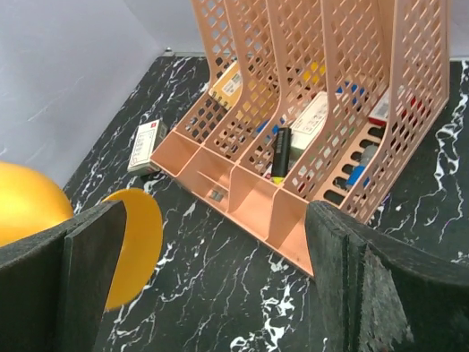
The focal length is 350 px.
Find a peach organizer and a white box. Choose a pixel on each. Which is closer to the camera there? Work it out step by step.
Peach organizer: pixel (345, 22), depth ≈ 40.0 cm
White box: pixel (150, 134), depth ≈ 70.5 cm
Compare the depths: 40.0 < 70.5
Closer to the camera: peach organizer
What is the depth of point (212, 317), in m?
0.476
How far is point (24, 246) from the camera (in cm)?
9.0
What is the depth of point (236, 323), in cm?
45.7
